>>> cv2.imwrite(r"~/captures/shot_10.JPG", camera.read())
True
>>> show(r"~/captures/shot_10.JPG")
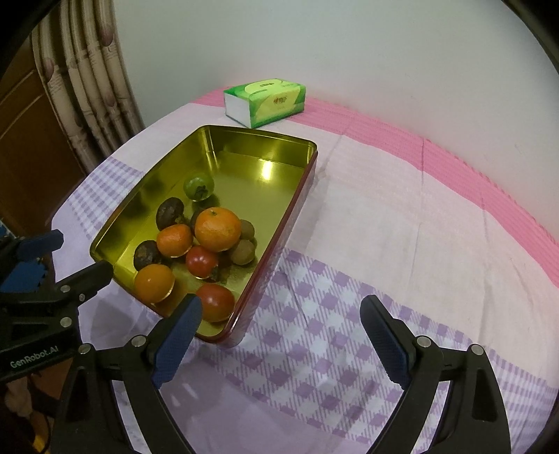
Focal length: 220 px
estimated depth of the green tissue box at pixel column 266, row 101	31.8 centimetres.
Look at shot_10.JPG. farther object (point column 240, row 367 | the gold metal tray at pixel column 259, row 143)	The gold metal tray at pixel column 259, row 143.
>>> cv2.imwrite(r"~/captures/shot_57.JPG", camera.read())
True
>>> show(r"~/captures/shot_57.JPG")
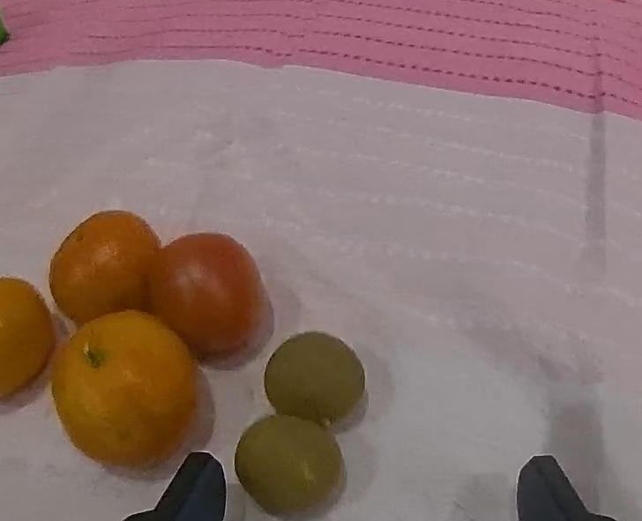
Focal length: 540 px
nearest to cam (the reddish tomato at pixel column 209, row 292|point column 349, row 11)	The reddish tomato at pixel column 209, row 292.
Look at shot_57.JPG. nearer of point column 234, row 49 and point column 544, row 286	Point column 544, row 286.
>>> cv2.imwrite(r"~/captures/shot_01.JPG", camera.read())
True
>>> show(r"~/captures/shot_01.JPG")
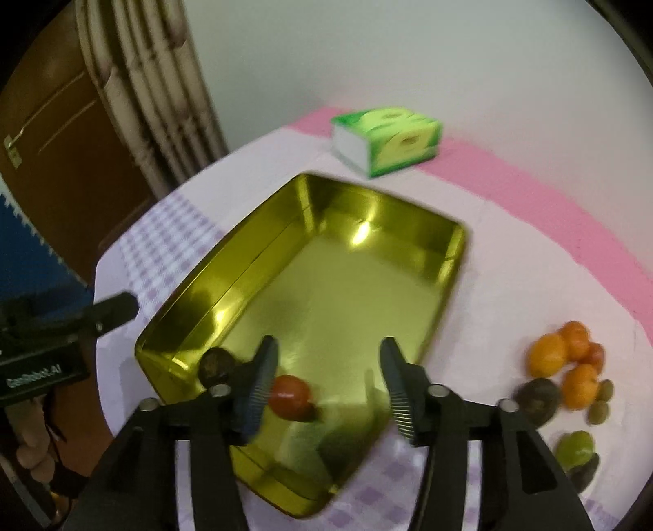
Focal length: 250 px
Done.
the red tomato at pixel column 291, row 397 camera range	14.6 centimetres.
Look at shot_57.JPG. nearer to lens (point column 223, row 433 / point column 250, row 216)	Point column 223, row 433.
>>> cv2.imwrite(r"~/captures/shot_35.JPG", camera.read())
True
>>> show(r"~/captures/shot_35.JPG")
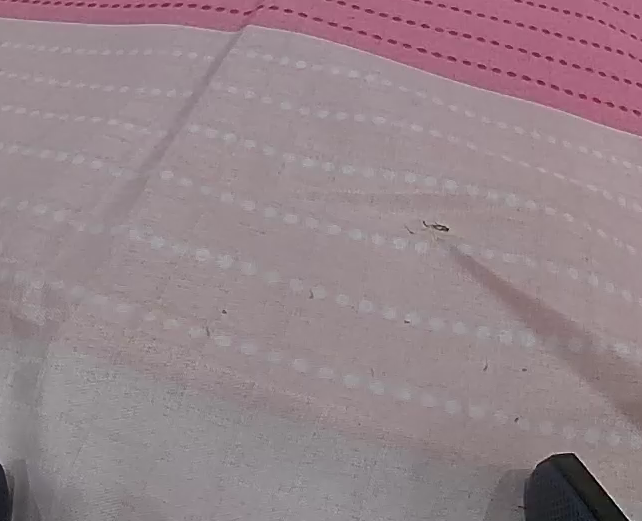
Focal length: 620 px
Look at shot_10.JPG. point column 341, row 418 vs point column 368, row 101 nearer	Point column 341, row 418.
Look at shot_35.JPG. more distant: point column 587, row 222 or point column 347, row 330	Point column 587, row 222.
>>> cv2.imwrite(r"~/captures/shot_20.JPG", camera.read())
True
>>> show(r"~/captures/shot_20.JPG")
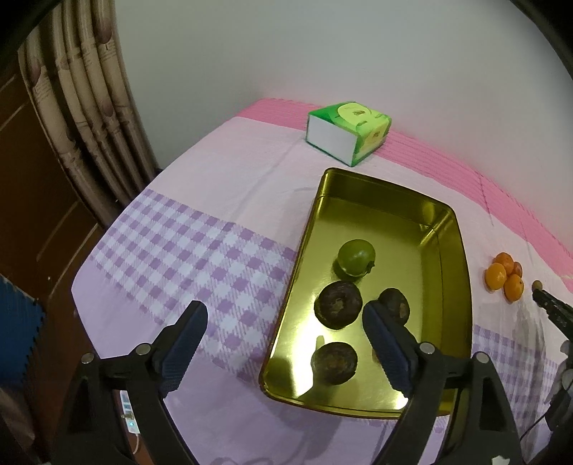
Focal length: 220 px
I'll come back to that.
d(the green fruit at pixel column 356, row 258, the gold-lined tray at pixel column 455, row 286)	12.2 centimetres.
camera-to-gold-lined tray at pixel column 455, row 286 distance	18.2 centimetres.
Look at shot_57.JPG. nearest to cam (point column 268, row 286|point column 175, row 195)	Point column 268, row 286.
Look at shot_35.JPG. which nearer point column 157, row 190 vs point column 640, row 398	Point column 640, row 398.
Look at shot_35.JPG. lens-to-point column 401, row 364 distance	13.0 centimetres.
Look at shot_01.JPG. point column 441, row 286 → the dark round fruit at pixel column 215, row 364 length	19.2 centimetres.
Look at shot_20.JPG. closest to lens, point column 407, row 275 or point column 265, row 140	Point column 407, row 275.
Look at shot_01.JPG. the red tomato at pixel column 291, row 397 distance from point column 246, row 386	7.6 centimetres.
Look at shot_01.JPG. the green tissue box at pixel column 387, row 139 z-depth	26.9 centimetres.
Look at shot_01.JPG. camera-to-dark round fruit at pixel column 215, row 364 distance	16.2 centimetres.
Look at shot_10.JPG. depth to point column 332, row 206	24.7 centimetres.
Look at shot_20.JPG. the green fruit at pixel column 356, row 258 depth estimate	19.5 centimetres.
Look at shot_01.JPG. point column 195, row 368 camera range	18.4 centimetres.
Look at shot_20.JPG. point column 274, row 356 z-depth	17.2 centimetres.
